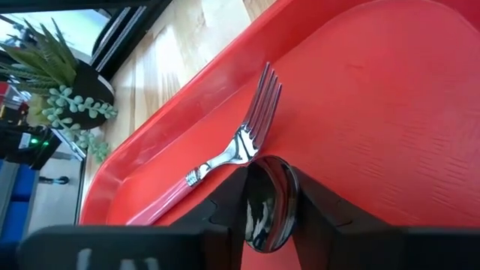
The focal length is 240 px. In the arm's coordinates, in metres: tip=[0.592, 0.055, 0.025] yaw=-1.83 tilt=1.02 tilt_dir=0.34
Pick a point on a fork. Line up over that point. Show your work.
Fork: pixel (242, 149)
Spot straight below the gripper: (267, 176)
Offset right in the image ≈ -0.031 m
Offset up in the image ≈ 0.026 m
Image right, in the arm's axes = (cos(yaw), sin(yaw)) = (cos(-1.83), sin(-1.83)) = (-0.256, -0.967)
Image up, in the arm's axes = (-sin(yaw), cos(yaw)) = (0.967, -0.256)
Move = offset right × image right + offset up × image up = -0.031 × (-0.256, -0.967) + 0.026 × (0.967, -0.256) = (0.033, 0.023) m
Goal = tip + move = (0.592, 0.055) + (0.033, 0.023) = (0.625, 0.078) m
Length of the move = √(0.033² + 0.023²) = 0.040 m
Lined up already (within 0.02 m)? 0.040 ≥ 0.02, so no
